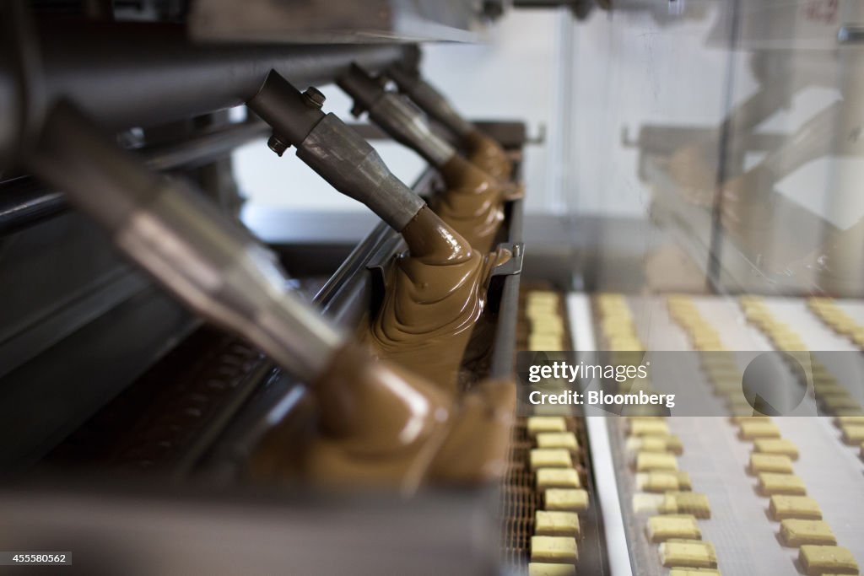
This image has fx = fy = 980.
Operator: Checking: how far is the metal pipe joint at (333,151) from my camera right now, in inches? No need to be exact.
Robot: 31 in
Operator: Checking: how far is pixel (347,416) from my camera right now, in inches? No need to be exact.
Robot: 22 in
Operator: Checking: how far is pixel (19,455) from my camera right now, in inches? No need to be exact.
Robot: 42 in
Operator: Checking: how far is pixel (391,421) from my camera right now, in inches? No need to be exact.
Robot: 22 in
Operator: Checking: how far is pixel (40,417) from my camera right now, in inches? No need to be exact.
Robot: 44 in
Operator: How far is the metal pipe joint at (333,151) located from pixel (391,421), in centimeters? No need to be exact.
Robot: 30 cm
